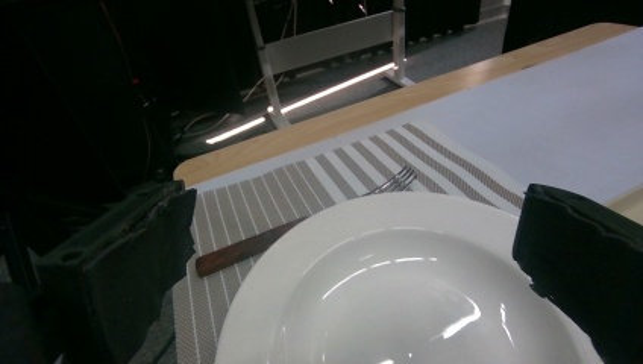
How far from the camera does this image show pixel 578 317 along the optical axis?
7.2 centimetres

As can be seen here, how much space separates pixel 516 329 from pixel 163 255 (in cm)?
19.6

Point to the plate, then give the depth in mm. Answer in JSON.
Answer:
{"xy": [395, 288], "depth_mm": 220}

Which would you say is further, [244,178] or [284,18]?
[284,18]

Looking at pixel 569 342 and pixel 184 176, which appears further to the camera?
pixel 184 176

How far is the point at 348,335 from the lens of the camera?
0.660ft

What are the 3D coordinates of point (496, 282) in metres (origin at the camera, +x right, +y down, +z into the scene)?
(0.109, 0.062, 0.204)

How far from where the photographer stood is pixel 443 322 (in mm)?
199

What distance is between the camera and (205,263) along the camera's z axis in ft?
0.86

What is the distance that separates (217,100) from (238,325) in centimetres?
164.3

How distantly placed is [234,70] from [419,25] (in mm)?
1310

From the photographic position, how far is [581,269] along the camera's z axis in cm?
7.0

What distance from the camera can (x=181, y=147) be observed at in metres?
1.68

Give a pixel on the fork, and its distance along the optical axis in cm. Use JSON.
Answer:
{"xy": [241, 251], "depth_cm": 26.6}

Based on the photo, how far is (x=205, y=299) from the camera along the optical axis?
0.24 meters

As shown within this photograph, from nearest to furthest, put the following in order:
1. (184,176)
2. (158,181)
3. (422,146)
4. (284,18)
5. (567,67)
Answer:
(422,146)
(184,176)
(567,67)
(158,181)
(284,18)

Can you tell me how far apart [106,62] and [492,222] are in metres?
1.29

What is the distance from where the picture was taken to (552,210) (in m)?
0.08

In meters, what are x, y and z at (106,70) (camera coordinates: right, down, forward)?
(-0.730, -0.381, 1.112)
